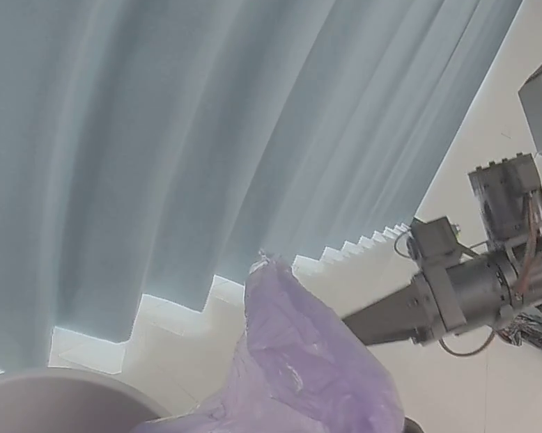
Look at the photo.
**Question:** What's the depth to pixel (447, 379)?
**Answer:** 90.9cm

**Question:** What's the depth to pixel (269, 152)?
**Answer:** 78.9cm

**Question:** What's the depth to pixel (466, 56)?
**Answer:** 142.8cm

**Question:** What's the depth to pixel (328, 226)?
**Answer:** 123.9cm

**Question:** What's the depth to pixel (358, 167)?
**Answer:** 115.7cm

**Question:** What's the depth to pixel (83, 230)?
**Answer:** 51.3cm

